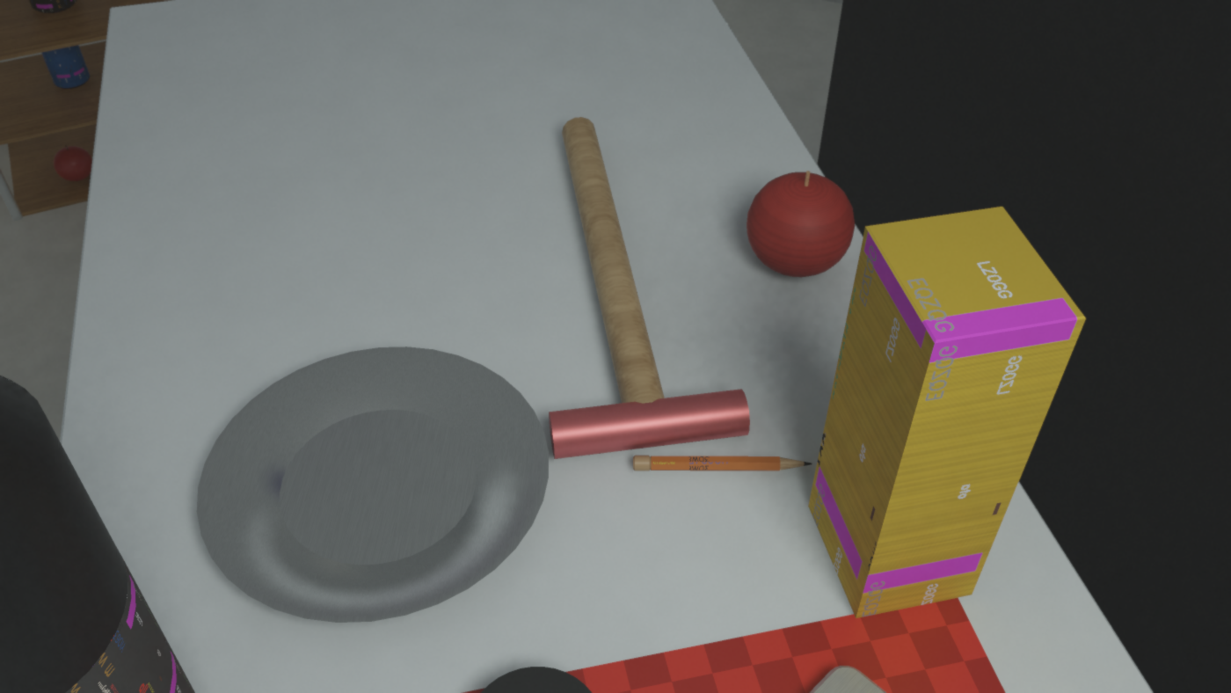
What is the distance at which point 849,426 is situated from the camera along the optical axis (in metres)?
0.529

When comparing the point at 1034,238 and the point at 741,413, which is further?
the point at 1034,238

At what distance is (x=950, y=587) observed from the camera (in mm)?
563

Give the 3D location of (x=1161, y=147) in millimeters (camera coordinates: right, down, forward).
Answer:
(360, -132, 748)

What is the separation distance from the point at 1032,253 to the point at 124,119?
69.8 centimetres

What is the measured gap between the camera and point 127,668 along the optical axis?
0.395 m

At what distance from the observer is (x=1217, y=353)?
0.731m

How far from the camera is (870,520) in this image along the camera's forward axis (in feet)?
1.714

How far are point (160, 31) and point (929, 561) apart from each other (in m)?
0.778

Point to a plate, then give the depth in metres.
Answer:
[373, 485], 0.619 metres

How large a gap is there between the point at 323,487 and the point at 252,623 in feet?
0.275

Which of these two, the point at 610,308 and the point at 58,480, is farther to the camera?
the point at 610,308

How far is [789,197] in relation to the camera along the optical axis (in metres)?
0.705

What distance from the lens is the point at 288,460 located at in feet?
2.066

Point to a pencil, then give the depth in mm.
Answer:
[714,463], 625 mm

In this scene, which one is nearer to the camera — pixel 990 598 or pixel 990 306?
pixel 990 306

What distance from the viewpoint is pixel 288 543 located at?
589mm

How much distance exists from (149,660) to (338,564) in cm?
17.3

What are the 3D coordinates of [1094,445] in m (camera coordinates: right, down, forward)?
(0.374, 0.077, 0.884)
